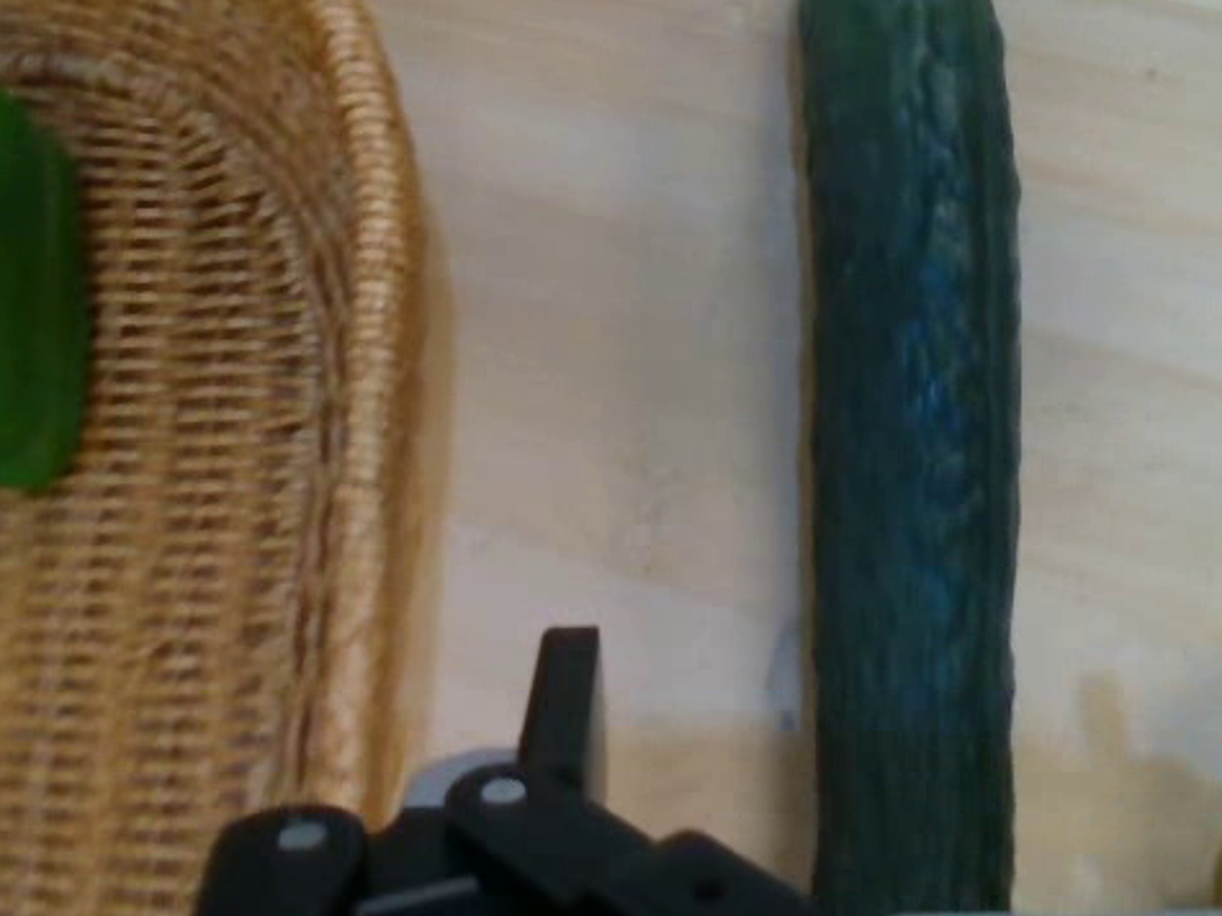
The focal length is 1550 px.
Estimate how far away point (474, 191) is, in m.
0.344
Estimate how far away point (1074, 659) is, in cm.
29.3
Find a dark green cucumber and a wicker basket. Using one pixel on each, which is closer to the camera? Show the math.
Dark green cucumber: pixel (911, 168), depth ≈ 27.5 cm
Wicker basket: pixel (145, 652), depth ≈ 32.9 cm
Compare the depths: 27.5 < 32.9
Closer: dark green cucumber
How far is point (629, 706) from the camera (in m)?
0.310
